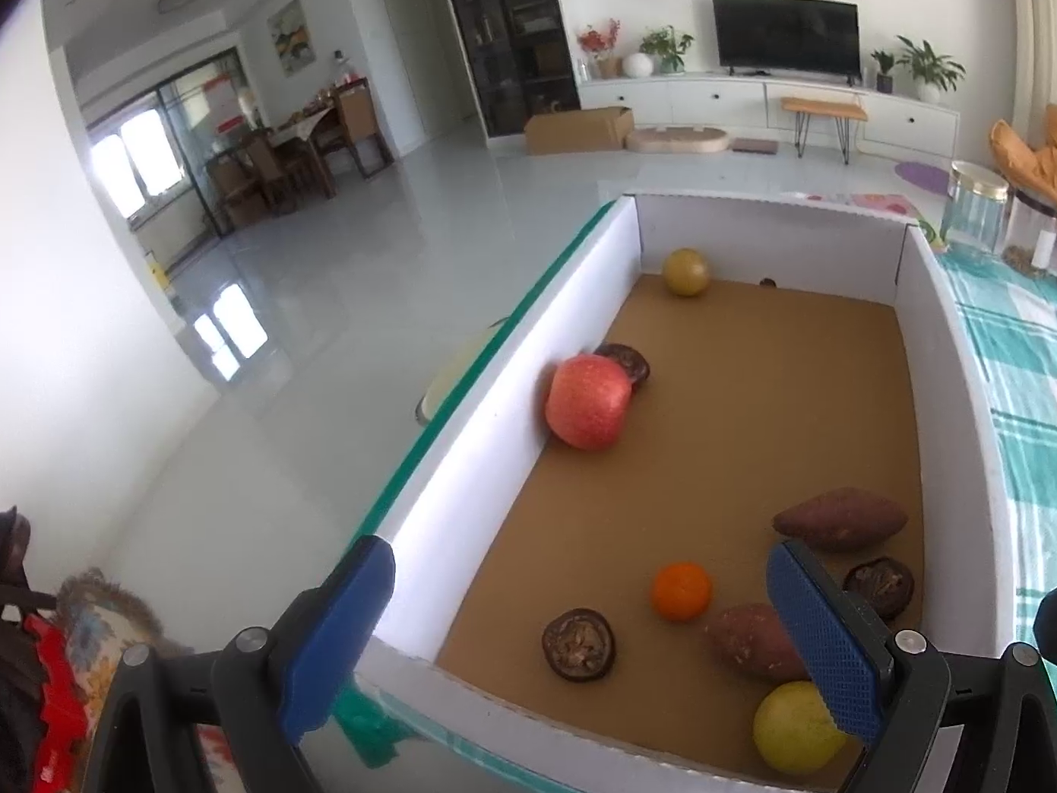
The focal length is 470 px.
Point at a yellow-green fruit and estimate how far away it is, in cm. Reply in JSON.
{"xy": [685, 273], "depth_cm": 44.1}
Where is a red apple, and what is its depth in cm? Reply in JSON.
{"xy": [588, 400], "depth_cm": 31.1}
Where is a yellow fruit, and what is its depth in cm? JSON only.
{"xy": [797, 727], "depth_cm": 16.7}
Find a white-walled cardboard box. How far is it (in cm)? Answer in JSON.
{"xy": [463, 453], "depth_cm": 25.7}
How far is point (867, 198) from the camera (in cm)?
50.5
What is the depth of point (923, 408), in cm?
29.3
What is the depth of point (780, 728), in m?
0.17
